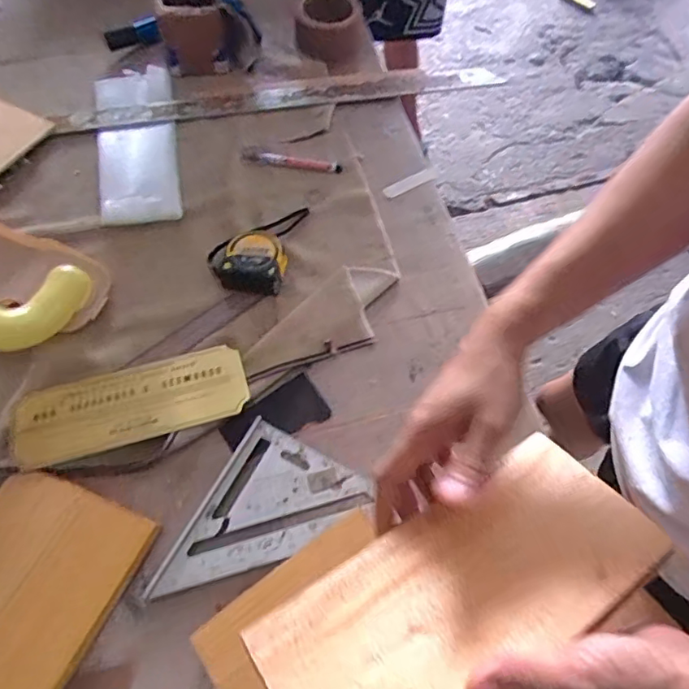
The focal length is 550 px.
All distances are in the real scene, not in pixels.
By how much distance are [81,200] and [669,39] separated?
2.336m

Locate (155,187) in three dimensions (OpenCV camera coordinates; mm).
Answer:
(-231, -192, 679)

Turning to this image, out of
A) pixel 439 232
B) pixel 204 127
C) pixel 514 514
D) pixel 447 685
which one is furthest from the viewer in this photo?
pixel 204 127

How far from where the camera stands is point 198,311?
0.624 m

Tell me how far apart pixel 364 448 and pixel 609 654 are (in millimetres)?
294

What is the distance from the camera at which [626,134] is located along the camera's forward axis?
6.115 ft

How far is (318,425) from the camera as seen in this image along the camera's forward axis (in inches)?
22.06

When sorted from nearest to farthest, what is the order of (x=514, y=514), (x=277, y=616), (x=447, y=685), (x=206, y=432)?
(x=447, y=685)
(x=277, y=616)
(x=514, y=514)
(x=206, y=432)

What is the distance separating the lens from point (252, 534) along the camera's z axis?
0.506 m

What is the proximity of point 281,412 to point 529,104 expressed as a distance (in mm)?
1817

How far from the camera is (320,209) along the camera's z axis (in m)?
0.693

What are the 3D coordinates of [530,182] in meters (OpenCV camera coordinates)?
(0.601, -0.523, 1.788)

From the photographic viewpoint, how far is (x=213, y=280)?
0.635 meters

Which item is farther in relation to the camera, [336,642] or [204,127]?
[204,127]

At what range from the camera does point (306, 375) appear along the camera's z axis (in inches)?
22.93

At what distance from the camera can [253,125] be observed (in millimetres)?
752

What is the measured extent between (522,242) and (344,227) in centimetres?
107.2

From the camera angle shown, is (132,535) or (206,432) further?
(206,432)

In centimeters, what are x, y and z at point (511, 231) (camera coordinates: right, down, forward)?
(50.1, -33.8, 166.4)

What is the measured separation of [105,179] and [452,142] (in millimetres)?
1429

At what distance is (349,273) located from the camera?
63.2 centimetres

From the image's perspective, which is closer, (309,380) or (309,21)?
(309,380)

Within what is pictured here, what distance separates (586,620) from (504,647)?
0.170 feet
